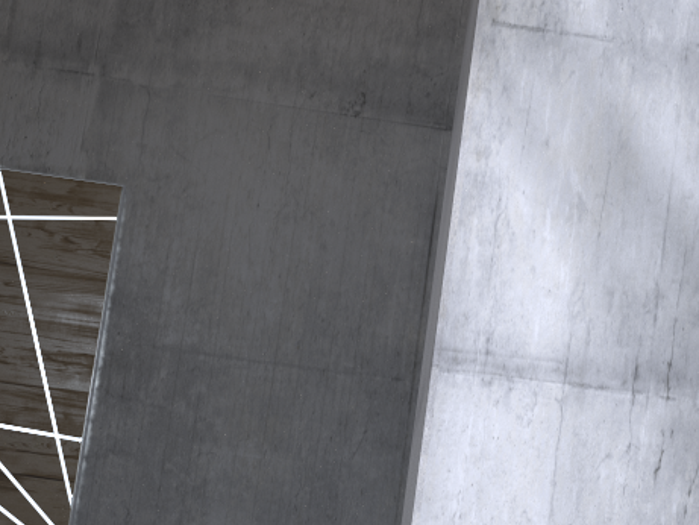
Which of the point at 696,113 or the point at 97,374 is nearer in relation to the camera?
the point at 696,113

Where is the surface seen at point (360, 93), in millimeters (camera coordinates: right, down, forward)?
(44, -603, 5062)

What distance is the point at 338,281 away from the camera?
4862mm

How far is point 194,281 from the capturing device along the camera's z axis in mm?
4863

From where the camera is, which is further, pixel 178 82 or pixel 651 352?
pixel 178 82

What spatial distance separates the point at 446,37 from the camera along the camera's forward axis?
16.8 ft

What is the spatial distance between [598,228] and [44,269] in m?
3.74

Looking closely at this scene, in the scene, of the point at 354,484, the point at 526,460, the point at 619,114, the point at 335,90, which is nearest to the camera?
the point at 526,460

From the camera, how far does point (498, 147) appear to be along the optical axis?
1.37 metres

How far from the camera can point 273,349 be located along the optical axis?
15.7 feet

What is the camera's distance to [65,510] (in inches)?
181

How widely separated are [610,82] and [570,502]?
431 mm

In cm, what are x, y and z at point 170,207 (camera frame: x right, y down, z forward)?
(-64, -19, 494)

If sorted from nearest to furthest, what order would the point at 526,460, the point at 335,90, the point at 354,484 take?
the point at 526,460, the point at 354,484, the point at 335,90

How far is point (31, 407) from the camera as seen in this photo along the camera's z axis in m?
4.71

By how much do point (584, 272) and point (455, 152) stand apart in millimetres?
274

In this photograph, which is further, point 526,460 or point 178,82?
point 178,82

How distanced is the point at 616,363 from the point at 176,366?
3588 mm

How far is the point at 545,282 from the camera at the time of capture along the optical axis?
1333 mm

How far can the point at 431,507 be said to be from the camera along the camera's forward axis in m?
1.27

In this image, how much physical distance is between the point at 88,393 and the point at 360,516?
1.04 metres

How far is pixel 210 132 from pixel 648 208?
377 centimetres

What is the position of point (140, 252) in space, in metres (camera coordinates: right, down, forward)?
(-0.74, -0.03, 4.89)
